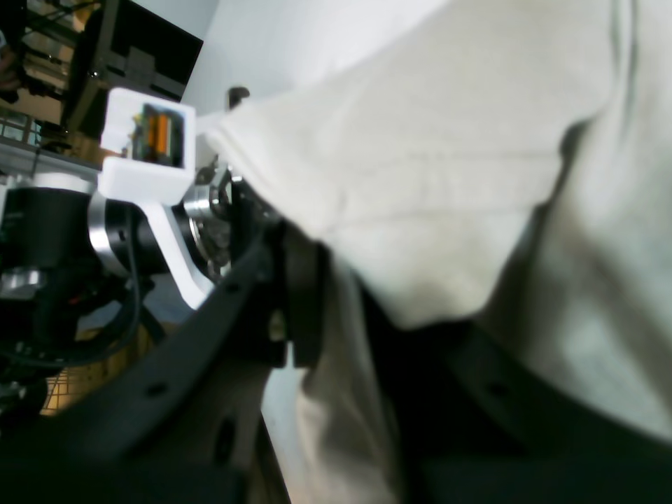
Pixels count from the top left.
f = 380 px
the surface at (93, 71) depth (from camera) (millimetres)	1115
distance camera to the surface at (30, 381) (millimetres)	233
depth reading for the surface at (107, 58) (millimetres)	1123
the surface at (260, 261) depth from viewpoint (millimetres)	92
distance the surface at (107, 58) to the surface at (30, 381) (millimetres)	1210
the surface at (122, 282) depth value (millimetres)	223
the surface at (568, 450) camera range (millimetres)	48
